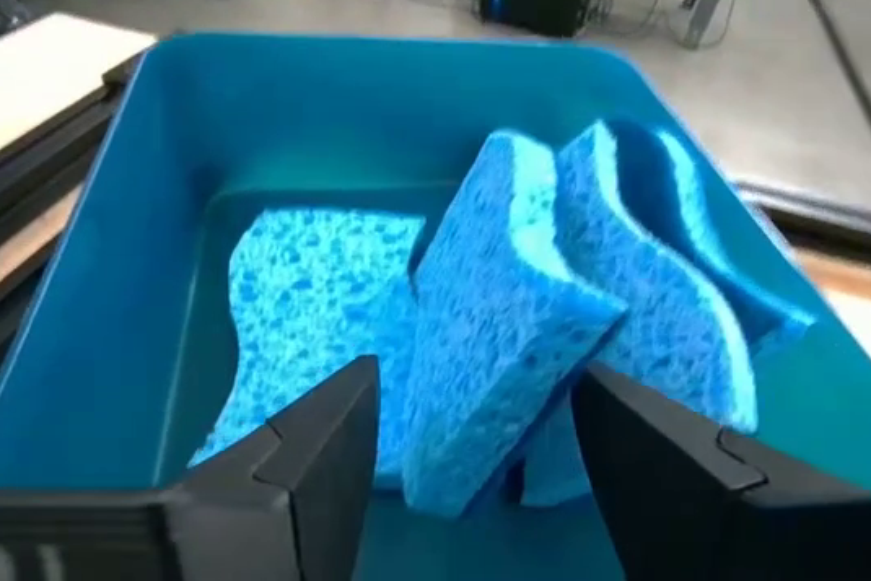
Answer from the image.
Question: move needed by the fingertips to reach the upright blue sponge at [498, 352], gripper frame
Measure in centimetres. Answer in a sentence.
Answer: Expressed in the hand's own frame, the displacement to the upright blue sponge at [498, 352] is 0.3 cm right, 0.5 cm up and 0.4 cm forward.

Question: How much lateral travel brings the tool tip in line with the blue bin at [124, 240], in centimetres? Answer in a sentence.
Answer: Relative to the jaws, the side-to-side position of the blue bin at [124, 240] is 10.0 cm left.

Question: In the wrist image, what vertical offset does the blue bin at [124, 240] have from the end effector's pointing axis, in centimetres? Answer in a sentence.
Answer: According to the wrist camera, the blue bin at [124, 240] sits relative to the claw's center line at 1.8 cm up.

Question: What's the camera depth reading for the blue bin at [124, 240], in centimetres? Answer in a sentence.
Answer: The camera sees the blue bin at [124, 240] at a depth of 15.1 cm.

